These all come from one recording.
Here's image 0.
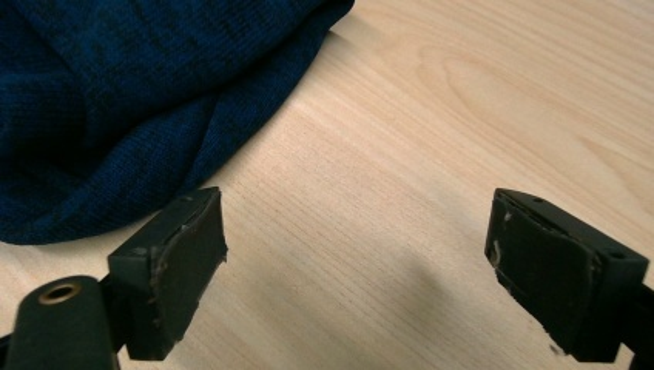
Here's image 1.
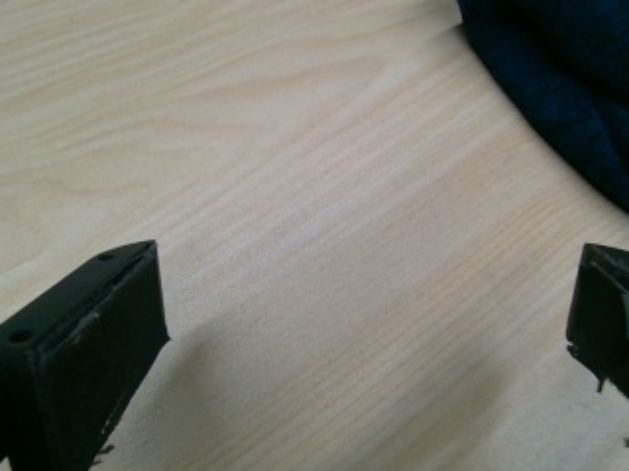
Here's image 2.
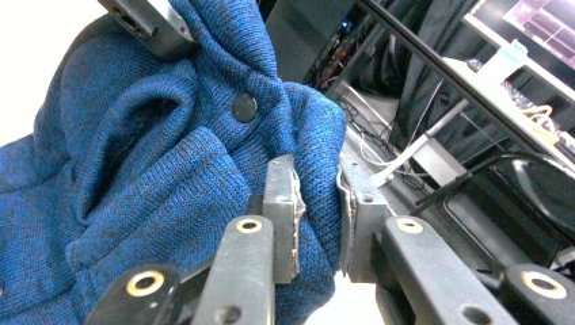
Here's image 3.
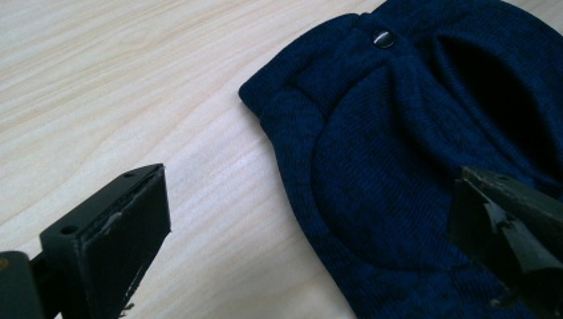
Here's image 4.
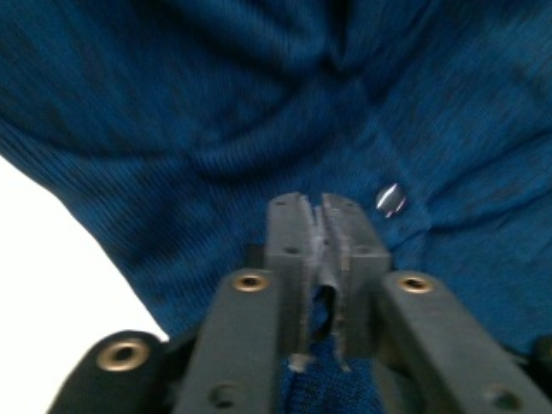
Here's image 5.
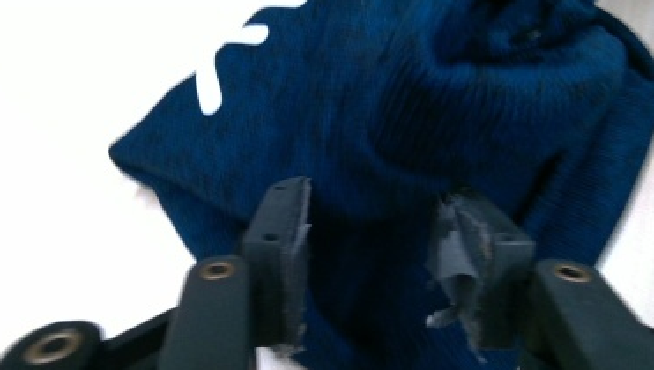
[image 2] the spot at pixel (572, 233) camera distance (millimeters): 906
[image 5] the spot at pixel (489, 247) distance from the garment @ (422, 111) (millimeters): 34
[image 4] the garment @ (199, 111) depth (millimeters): 143
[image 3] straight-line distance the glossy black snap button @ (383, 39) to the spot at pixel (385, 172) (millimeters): 77
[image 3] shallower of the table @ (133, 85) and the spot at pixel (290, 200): spot at pixel (290, 200)
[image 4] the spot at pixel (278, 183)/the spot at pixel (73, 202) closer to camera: spot at pixel (73, 202)
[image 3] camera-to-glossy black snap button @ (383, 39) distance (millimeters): 157
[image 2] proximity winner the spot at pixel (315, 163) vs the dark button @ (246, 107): spot at pixel (315, 163)
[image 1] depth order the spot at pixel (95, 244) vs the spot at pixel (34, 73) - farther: spot at pixel (34, 73)
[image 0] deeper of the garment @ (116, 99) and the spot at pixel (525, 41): spot at pixel (525, 41)
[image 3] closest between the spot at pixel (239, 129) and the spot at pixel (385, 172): spot at pixel (385, 172)
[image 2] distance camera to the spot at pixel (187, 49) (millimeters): 133
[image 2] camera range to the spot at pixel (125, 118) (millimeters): 117
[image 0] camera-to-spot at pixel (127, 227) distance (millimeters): 122
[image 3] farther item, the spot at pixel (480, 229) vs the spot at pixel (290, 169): spot at pixel (290, 169)
